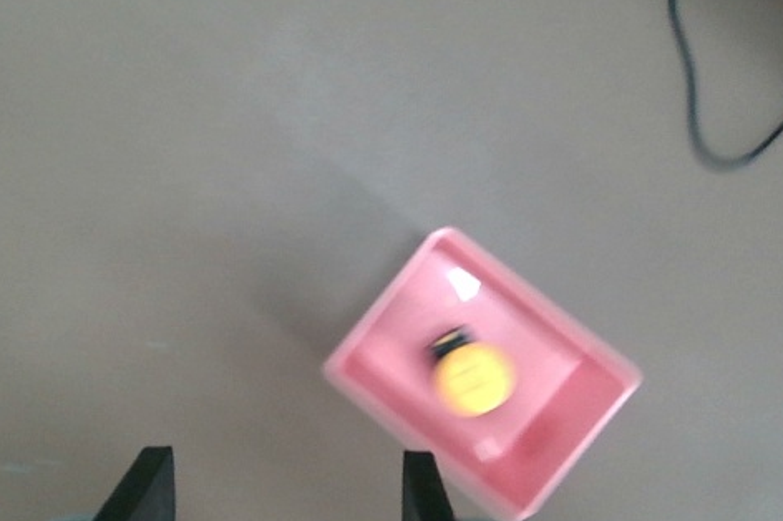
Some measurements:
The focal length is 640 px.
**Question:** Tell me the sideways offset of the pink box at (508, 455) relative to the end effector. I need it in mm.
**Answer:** 129 millimetres right, more or less.

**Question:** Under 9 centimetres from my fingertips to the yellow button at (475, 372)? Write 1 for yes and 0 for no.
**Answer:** 0

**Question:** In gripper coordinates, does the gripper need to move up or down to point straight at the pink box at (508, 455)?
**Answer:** To aim directly at the pink box at (508, 455), the end effector must shift, in its own frame, down.

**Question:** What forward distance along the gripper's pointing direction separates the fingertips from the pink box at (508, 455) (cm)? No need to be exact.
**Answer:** The pink box at (508, 455) is 25 centimetres ahead.

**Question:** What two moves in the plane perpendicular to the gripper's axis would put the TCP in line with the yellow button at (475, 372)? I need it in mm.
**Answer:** It's 91 millimetres right and 31 millimetres down in the gripper's frame.

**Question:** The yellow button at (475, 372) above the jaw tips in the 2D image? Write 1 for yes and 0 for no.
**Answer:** 1.

